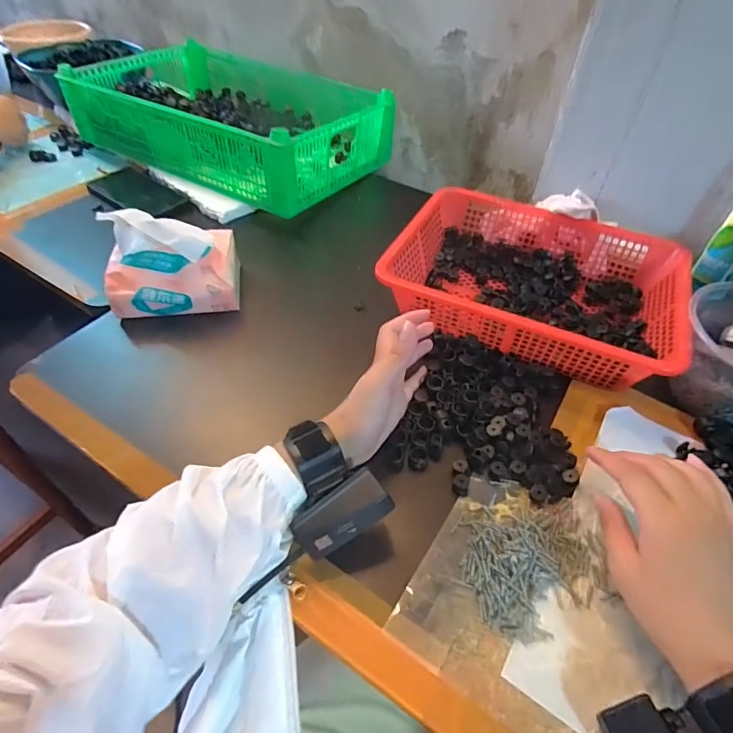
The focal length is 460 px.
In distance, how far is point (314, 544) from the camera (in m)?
0.32

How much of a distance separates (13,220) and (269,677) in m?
0.72

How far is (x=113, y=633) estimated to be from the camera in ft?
0.79

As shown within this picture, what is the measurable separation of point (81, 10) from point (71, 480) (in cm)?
109.5

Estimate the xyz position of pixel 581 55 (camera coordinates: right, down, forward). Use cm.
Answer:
(25.1, -36.3, 53.4)

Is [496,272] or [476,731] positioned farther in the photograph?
[496,272]

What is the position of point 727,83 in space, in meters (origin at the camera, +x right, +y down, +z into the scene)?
(0.397, -0.312, 0.502)

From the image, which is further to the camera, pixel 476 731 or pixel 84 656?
pixel 476 731

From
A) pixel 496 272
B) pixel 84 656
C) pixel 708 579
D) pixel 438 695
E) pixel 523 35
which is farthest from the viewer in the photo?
pixel 523 35

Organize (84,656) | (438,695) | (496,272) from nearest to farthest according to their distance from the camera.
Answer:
1. (84,656)
2. (438,695)
3. (496,272)

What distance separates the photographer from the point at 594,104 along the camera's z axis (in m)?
0.56

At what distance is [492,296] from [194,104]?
60.5cm

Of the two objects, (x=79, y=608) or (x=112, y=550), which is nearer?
(x=79, y=608)

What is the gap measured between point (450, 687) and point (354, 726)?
0.16 metres

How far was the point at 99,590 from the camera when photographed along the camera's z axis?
0.874ft

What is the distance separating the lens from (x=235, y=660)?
12.27 inches

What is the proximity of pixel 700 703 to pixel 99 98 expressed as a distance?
0.99 metres

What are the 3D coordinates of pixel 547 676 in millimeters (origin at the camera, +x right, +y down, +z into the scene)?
(119, 203, 299)

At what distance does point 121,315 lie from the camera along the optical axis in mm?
504

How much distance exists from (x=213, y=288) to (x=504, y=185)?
0.53 meters

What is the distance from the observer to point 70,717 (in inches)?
8.73

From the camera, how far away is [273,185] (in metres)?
0.61

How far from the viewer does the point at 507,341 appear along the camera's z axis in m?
0.47
